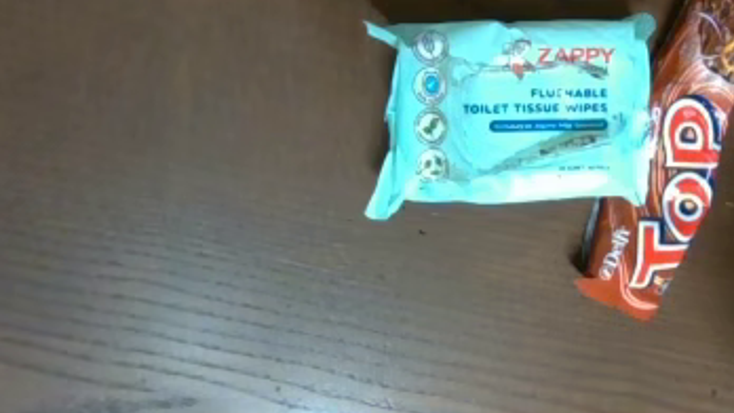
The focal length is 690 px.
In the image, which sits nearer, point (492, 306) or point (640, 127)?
point (640, 127)

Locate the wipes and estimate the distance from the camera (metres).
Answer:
(505, 110), 0.270 metres

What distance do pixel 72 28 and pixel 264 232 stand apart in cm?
10.7

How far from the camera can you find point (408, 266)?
0.307 metres

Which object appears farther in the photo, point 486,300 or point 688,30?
point 486,300

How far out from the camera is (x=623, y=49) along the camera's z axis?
0.270 m

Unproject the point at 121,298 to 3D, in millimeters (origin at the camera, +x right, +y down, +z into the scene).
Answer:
(-100, 39, 303)

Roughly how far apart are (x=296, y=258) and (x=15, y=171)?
11.3 cm

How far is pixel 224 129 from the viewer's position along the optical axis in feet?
0.971

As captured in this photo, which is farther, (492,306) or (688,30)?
(492,306)

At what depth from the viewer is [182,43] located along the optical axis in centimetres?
29.1

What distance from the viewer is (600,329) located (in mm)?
315

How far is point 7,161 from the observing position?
0.965ft

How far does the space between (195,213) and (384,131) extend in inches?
3.39

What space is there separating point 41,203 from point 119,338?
6.3 cm

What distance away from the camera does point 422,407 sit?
0.316m

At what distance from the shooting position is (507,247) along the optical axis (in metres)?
0.308

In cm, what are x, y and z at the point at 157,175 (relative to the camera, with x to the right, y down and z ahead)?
(-8.4, -1.2, 29.7)
